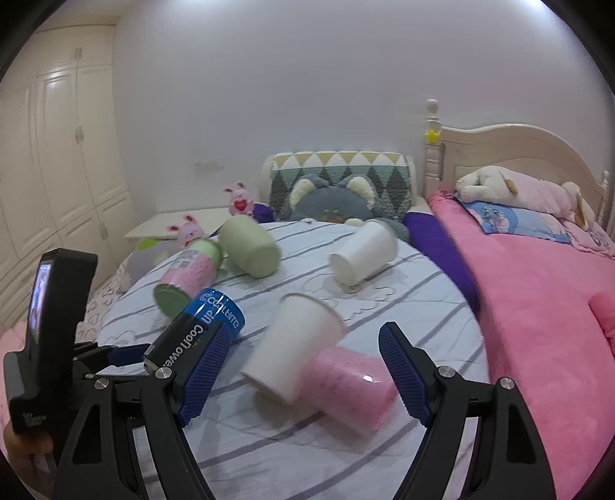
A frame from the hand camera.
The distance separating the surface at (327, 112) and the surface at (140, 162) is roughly 143.8 cm.
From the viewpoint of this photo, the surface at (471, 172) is 94.3 cm away.
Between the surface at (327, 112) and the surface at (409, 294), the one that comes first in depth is the surface at (409, 294).
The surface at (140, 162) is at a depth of 139.2 cm.
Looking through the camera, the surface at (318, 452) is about 14.4 cm away.
